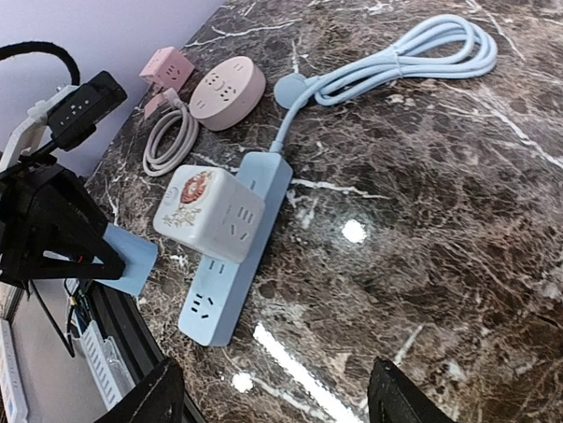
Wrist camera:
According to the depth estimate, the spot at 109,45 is 512 mm from the camera.
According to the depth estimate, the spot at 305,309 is 234 mm from the camera.
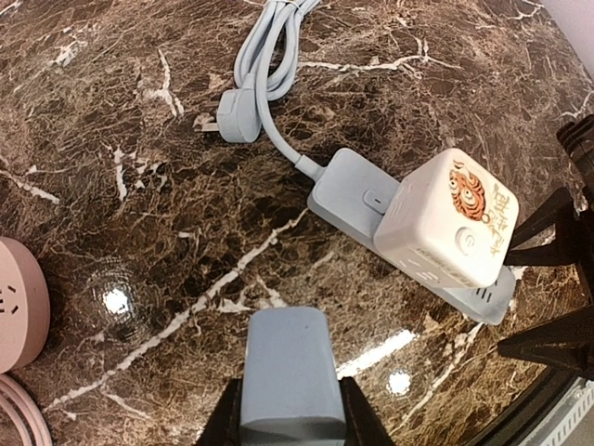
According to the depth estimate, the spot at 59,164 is 195 mm from the camera.
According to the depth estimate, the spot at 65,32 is 213 mm from the camera.
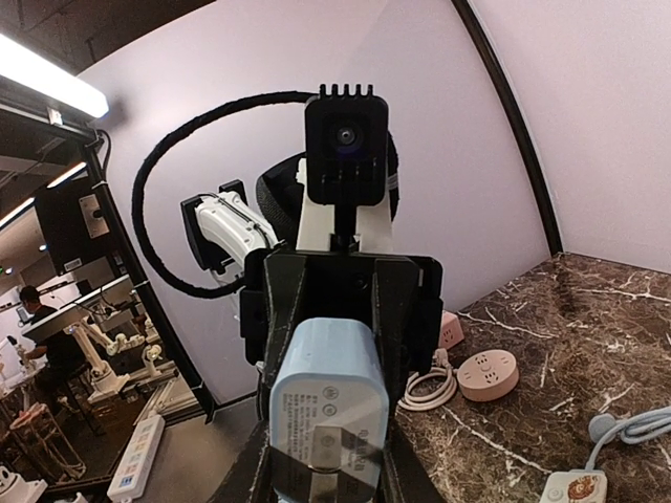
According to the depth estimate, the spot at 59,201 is 742 mm from the camera.
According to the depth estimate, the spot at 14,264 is 2789 mm from the camera.
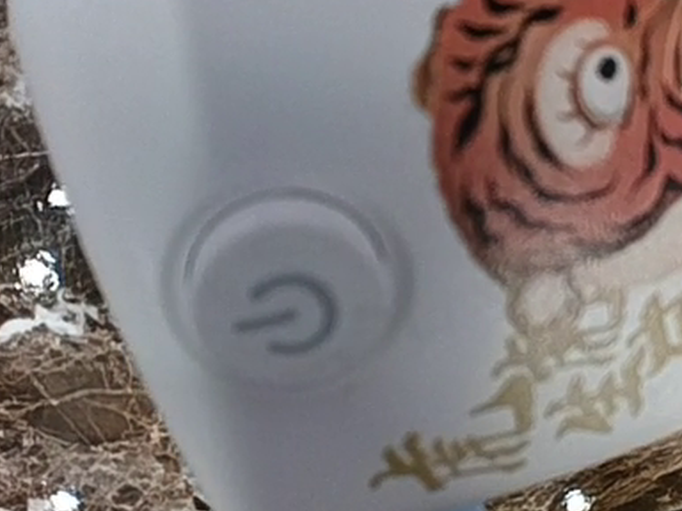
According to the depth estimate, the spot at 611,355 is 43 mm from the camera.
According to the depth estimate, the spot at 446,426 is 44 mm from the camera.
